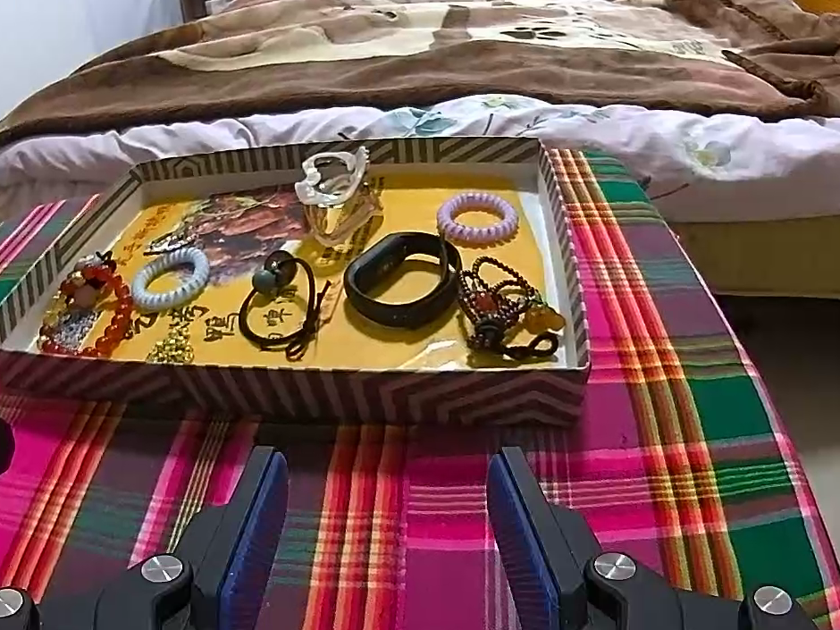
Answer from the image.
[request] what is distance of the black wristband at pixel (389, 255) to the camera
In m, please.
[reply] 0.295 m
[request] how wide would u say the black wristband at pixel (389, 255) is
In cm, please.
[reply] 5.7 cm
